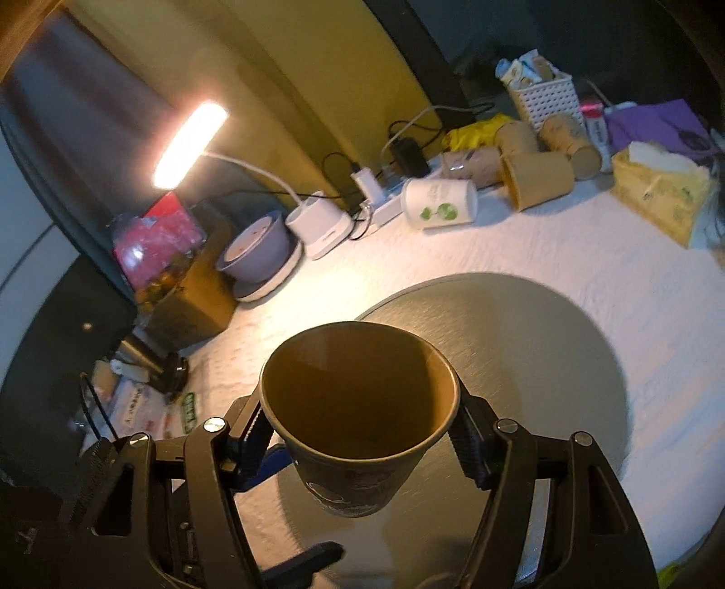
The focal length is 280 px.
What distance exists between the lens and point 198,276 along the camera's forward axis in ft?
1.561

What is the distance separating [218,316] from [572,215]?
58.9 cm

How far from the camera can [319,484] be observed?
0.295 ft

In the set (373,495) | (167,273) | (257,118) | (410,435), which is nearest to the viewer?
(373,495)

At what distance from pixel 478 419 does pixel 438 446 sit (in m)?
0.125

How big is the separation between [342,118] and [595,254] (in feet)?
1.349

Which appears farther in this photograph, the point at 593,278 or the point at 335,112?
the point at 335,112

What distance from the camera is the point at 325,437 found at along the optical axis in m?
0.136

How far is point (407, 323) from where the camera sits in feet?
0.917

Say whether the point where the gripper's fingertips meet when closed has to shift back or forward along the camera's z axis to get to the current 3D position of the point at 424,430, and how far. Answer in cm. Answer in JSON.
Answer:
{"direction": "back", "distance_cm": 1.8}

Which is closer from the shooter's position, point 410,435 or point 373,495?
point 373,495

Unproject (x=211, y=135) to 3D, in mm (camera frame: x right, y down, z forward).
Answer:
(-199, -218, 293)

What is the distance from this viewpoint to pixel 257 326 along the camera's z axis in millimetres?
450

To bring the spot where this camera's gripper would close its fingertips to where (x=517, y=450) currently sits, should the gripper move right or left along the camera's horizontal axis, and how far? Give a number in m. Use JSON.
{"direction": "right", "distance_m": 0.044}

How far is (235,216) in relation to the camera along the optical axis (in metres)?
0.578

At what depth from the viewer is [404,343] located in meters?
0.121

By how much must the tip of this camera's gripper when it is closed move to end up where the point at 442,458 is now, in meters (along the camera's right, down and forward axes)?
(0.060, 0.081, 0.043)

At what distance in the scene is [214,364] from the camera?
0.445 meters

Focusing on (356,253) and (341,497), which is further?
(356,253)

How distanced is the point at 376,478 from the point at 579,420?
0.500 feet

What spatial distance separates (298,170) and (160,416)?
1.846 ft

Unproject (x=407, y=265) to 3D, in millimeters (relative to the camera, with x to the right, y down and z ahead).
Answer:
(61, -39, 346)

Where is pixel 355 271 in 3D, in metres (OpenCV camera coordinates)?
(-0.005, -0.037, 0.401)

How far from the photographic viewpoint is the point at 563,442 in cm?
6.4

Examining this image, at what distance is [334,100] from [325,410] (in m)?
0.443

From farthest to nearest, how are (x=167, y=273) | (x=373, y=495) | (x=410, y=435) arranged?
(x=167, y=273), (x=410, y=435), (x=373, y=495)

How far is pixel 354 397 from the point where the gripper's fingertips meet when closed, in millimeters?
16
